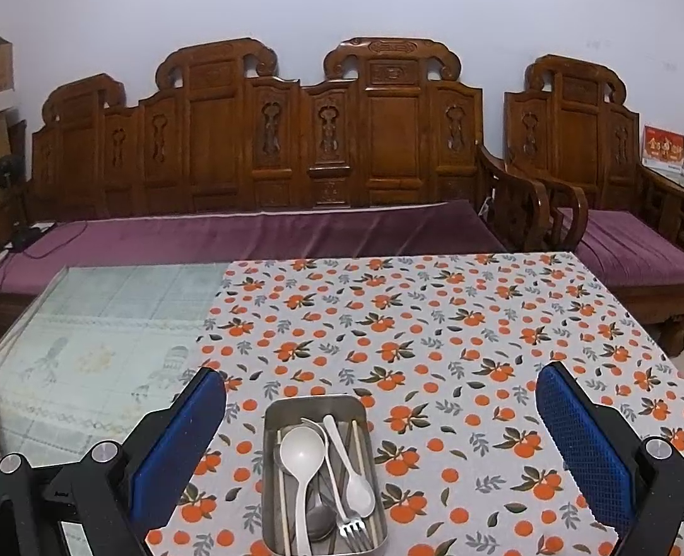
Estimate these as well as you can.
**Between pixel <157, 173> and pixel <406, 28>, what's closest to the camera?**
Pixel <406, 28>

**is pixel <196, 259> closer than 1.5 m to the camera
Answer yes or no.**
Yes

**does pixel <414, 78> exceed 2 m in distance from the camera
Answer yes or no.**
No

**I'd like to know the distance between pixel <643, 118> and pixel <370, 108>. Roughly is fine.**
Approximately 1.3 m

**Let me check the distance from pixel <196, 259> to pixel <414, 78>. Roughly is fine.**
Approximately 1.0 m

**How far is pixel <157, 173> to pixel <323, 448>? Roughly is fine.**
Approximately 1.4 m

**Can you tell if pixel <370, 108> is more than 1 m away from the camera? Answer yes or no.**
Yes

